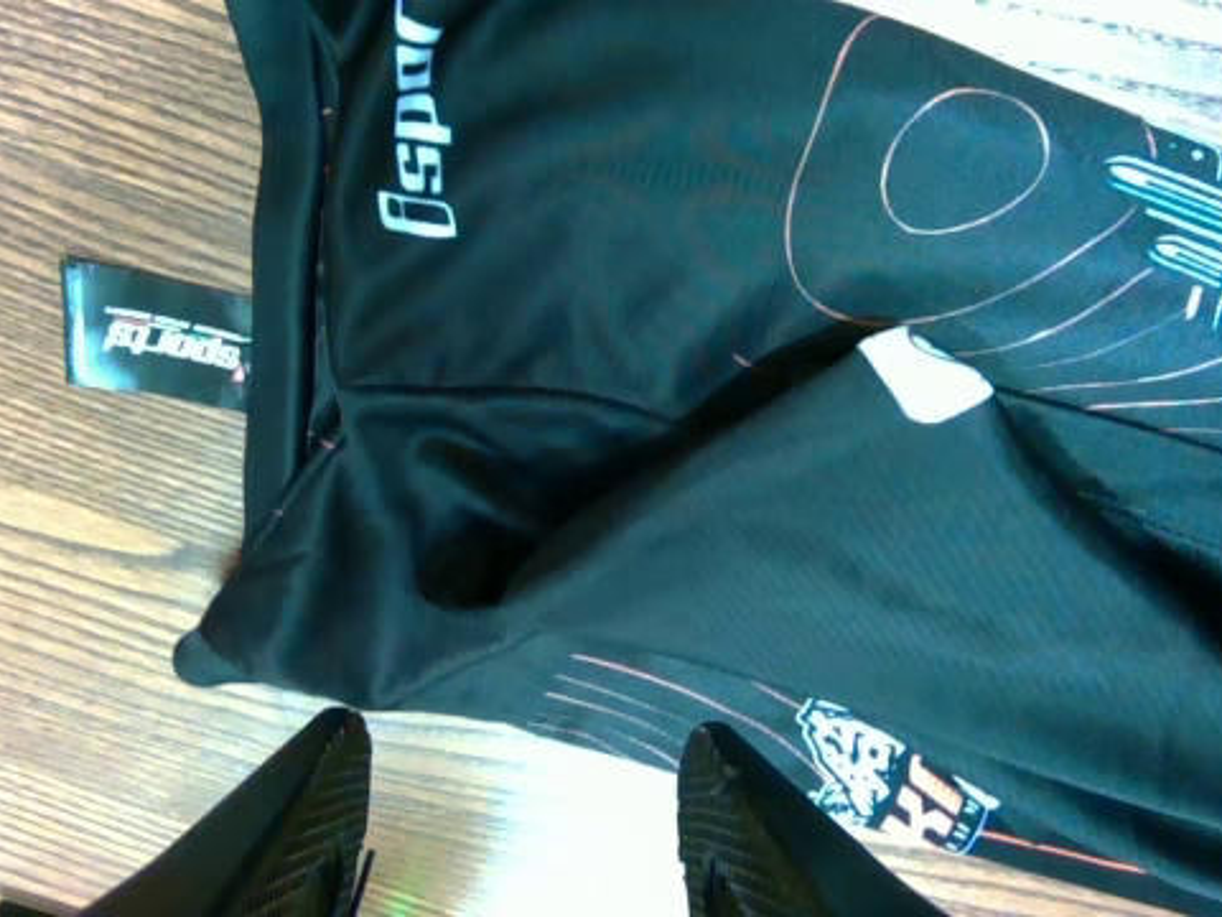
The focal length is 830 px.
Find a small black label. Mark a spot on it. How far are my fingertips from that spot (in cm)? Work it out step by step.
Where the fingertips would meet: pixel (522, 753), depth ≈ 9.5 cm
Small black label: pixel (156, 329), depth ≈ 18.9 cm
Forward = object depth − fingertip depth = 18.9 − 9.5 = 9.4 cm
Right of the fingertips ≈ -8.5 cm
Down from the fingertips ≈ -6.4 cm
Straight-line distance = √(forward² + right² + down²) = √(9.4² + (-8.5)² + (-6.4)²) = 14.2 cm
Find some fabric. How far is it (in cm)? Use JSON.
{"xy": [637, 518], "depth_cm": 17.6}
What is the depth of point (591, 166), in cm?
15.3
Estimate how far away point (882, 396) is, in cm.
16.2
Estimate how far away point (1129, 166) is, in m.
0.14
